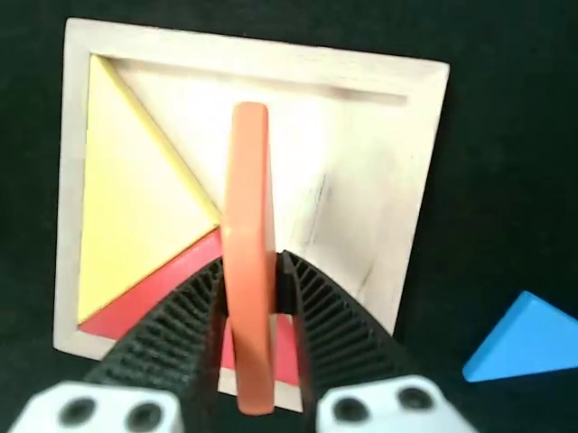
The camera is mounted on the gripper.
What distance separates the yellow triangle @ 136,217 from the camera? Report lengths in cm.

14.8 cm

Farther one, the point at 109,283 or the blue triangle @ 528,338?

the point at 109,283

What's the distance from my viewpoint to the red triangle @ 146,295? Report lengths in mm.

154 mm

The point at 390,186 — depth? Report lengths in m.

0.132 m

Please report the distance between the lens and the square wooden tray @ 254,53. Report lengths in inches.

5.2 in

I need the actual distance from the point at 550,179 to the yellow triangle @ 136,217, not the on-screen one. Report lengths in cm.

13.7 cm

